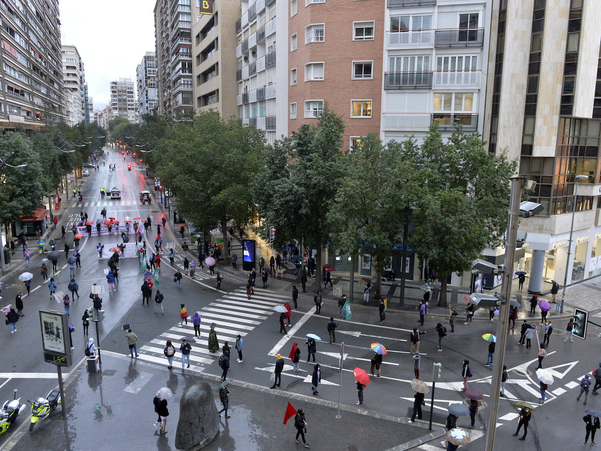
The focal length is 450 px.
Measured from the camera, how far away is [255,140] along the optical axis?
42.0 metres

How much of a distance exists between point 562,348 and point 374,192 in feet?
43.5

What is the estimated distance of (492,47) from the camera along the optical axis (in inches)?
1293

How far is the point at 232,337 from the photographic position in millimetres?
24330

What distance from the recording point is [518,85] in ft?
106

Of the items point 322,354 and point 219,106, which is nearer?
point 322,354

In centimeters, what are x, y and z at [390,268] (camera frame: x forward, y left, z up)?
(3584, -714, -342)

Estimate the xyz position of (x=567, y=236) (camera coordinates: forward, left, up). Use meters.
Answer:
(35.12, -20.81, -0.82)

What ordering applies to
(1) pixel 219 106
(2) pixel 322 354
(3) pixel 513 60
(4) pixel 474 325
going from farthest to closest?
(1) pixel 219 106 > (3) pixel 513 60 > (4) pixel 474 325 > (2) pixel 322 354

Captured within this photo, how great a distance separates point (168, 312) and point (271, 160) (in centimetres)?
1193

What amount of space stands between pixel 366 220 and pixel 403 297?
20.5 feet

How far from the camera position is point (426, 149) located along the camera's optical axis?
2765 cm

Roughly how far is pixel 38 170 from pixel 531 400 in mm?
43345

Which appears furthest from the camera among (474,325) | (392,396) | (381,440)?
(474,325)

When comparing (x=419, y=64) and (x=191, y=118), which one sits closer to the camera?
(x=419, y=64)

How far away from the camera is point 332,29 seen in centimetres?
3649

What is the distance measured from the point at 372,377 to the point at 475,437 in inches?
203

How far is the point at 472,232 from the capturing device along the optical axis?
81.1 feet

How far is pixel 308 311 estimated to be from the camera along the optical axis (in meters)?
28.6

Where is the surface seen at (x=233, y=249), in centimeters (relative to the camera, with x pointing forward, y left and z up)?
(4478, 663, -241)

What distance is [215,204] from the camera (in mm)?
35721

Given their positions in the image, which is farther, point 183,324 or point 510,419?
point 183,324

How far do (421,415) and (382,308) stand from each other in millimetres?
9853
